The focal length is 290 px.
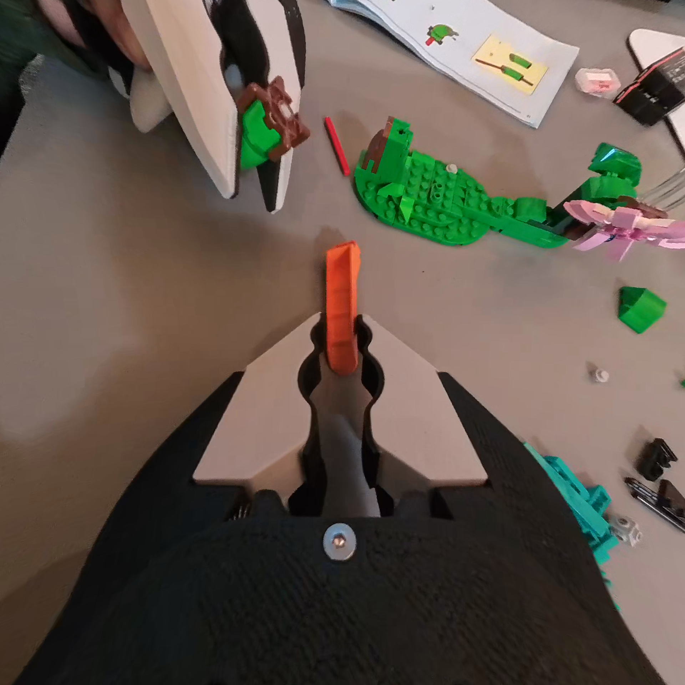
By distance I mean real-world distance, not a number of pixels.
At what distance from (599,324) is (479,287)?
8.3 cm

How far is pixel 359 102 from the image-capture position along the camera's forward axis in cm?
20.9

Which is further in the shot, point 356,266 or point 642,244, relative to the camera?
point 642,244

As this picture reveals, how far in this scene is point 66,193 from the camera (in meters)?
0.15

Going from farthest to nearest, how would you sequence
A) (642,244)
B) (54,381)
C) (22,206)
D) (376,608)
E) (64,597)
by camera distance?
(642,244)
(22,206)
(54,381)
(64,597)
(376,608)

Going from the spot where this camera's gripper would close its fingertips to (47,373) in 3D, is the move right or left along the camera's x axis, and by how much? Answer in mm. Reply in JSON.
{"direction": "left", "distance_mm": 131}

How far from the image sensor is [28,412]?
123 millimetres

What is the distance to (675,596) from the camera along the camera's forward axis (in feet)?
0.47

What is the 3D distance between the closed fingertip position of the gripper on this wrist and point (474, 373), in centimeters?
8.1

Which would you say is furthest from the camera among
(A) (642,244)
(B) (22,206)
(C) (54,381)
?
(A) (642,244)

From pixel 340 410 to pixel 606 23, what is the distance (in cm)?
48.5

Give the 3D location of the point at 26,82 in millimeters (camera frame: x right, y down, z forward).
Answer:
(-188, -155, 171)

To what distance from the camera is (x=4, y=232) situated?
0.14 m

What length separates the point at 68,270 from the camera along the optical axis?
0.14 metres

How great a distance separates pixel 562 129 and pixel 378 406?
0.988 ft

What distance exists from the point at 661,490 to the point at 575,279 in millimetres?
128

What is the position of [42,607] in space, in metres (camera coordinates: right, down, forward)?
(-0.110, 0.097, 0.105)

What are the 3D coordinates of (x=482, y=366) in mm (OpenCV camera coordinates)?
(79, 14, 163)

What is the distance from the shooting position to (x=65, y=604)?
10.5 centimetres

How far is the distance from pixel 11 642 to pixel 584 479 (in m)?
0.25

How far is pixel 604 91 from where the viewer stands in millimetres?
251

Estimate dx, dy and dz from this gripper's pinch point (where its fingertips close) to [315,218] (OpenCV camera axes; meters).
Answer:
(-0.016, -0.062, 0.021)

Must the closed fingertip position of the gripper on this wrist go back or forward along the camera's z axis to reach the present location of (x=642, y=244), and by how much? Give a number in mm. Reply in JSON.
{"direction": "forward", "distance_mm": 58}

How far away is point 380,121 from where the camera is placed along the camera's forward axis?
207 millimetres

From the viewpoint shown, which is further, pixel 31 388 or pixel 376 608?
pixel 31 388

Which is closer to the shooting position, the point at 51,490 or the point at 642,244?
the point at 51,490

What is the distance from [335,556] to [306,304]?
12.2cm
